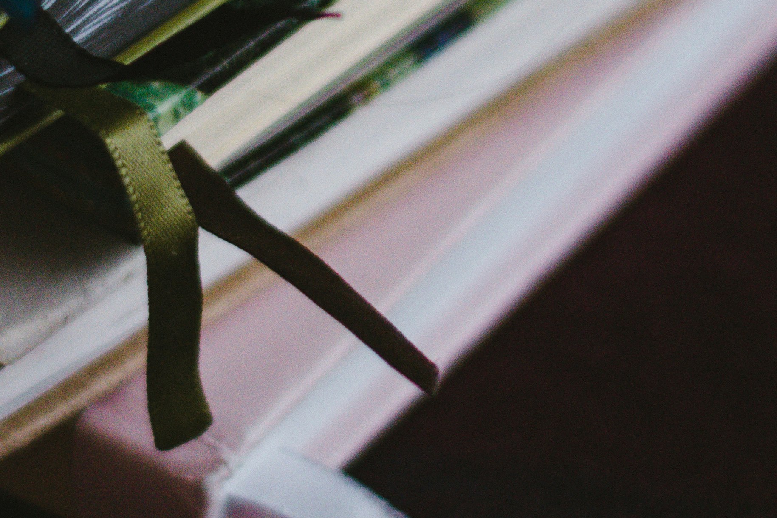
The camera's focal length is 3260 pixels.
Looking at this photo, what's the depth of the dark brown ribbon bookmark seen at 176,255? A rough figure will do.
The depth is 342 millimeters.

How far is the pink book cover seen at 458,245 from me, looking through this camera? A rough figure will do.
Roughly 398 millimeters.

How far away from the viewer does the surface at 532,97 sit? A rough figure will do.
The surface at 532,97 sits about 418 millimeters away.

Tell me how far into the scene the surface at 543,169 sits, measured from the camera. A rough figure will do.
It's 412 millimeters away.

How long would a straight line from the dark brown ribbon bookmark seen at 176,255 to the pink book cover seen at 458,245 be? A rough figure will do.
That's roughly 65 millimeters.

